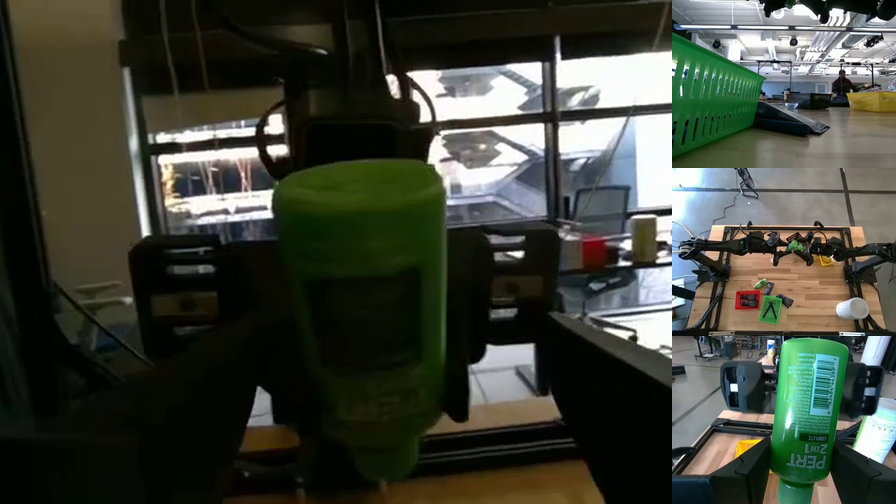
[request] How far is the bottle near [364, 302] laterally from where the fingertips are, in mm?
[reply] 11 millimetres left
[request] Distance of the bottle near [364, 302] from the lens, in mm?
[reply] 104 millimetres
